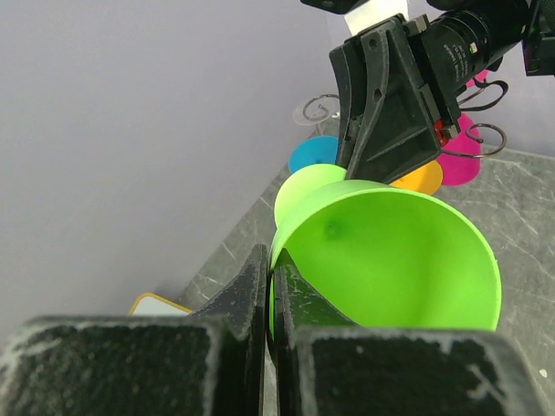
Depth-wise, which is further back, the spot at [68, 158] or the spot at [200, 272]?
the spot at [200, 272]
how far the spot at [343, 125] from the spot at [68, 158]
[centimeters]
42.9 centimetres
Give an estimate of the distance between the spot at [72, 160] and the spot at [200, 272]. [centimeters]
37.9 centimetres
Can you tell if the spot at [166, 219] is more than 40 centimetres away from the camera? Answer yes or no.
yes
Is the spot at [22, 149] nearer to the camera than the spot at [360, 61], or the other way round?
the spot at [360, 61]
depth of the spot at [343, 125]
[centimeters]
28.2 centimetres
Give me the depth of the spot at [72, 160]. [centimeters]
52.2 centimetres
